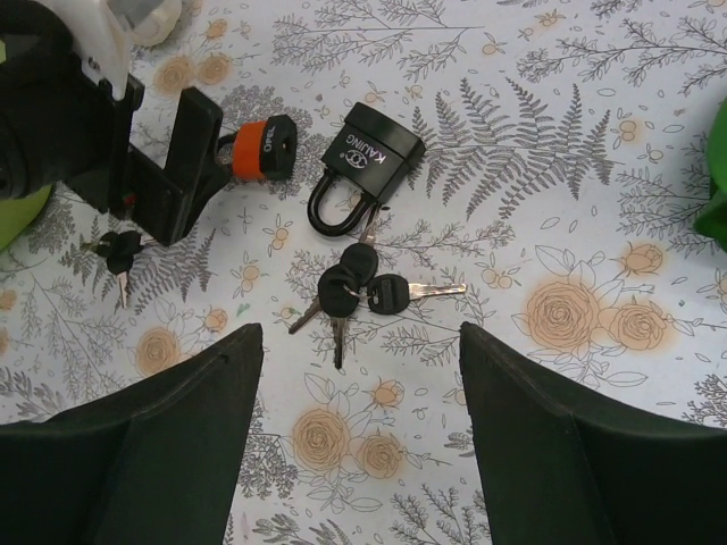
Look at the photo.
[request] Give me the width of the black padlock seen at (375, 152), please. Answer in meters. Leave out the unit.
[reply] 0.053
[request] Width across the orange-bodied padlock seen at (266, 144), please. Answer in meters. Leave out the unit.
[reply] 0.045
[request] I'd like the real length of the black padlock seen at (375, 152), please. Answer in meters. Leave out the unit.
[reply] 0.087
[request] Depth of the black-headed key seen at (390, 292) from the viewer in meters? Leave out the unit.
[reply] 0.290
